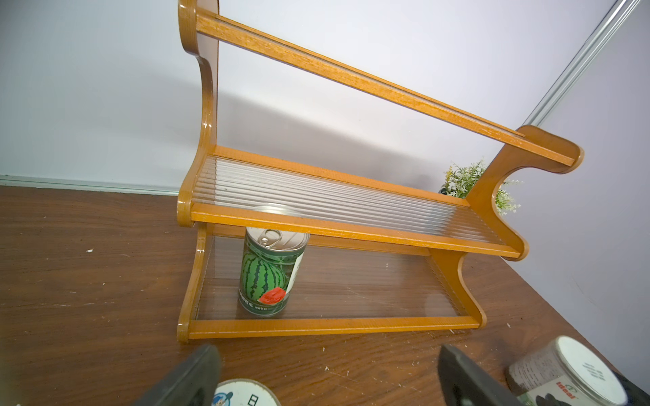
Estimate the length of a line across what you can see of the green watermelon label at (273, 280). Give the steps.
Real size ≈ 6.4 cm
Edge pixels: (241, 271), (292, 286)
Size in the image = √((292 − 241)² + (286 − 271)²) = 53 px
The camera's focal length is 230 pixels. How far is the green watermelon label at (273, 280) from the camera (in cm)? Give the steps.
Distance = focal length × real size ÷ size in the image = 230 × 6.4 ÷ 53 = 27.8 cm
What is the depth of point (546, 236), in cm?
66.3
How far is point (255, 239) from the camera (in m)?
0.244
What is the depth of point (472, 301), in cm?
43.8
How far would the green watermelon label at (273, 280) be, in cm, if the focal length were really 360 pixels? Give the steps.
Distance = focal length × real size ÷ size in the image = 360 × 6.4 ÷ 53 = 43.5 cm
